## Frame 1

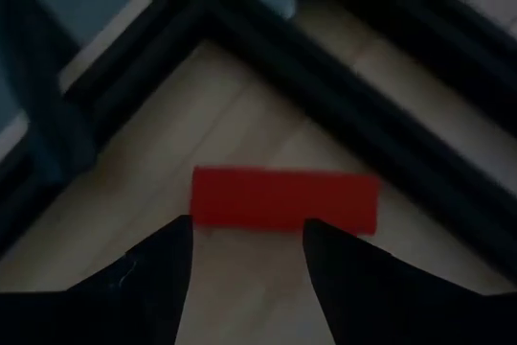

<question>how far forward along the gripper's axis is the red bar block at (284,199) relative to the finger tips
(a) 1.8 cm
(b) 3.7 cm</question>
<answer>(a)</answer>
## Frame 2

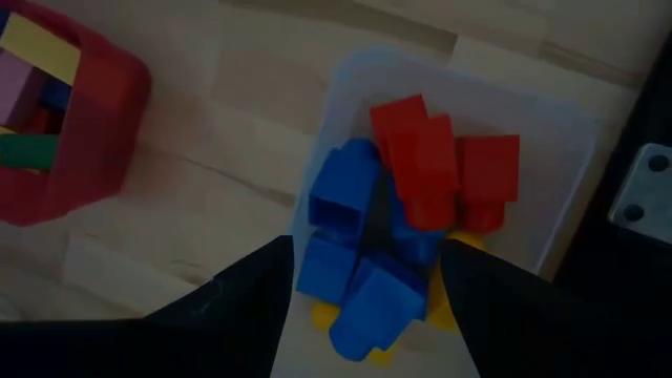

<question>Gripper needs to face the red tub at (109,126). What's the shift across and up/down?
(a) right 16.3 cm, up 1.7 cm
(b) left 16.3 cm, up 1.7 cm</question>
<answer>(b)</answer>
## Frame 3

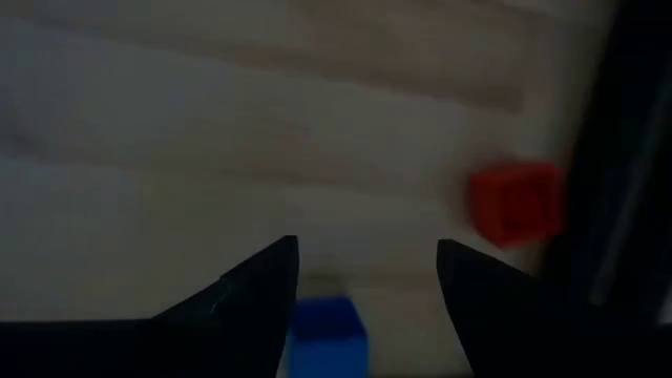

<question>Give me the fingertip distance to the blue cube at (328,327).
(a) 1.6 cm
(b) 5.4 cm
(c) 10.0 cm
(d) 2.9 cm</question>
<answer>(b)</answer>
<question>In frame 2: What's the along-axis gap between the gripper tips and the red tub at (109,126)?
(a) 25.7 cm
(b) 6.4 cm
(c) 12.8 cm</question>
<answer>(c)</answer>
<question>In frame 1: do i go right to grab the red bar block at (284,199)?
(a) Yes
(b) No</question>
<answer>(a)</answer>
